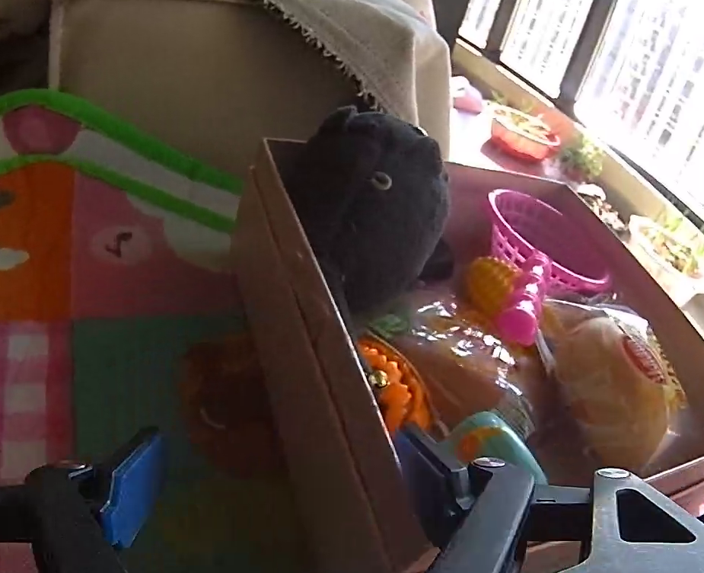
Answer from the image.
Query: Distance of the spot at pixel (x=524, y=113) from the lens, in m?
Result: 2.410
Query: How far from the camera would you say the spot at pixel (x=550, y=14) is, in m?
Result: 2.616
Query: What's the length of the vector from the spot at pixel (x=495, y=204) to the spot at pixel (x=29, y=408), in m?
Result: 0.249
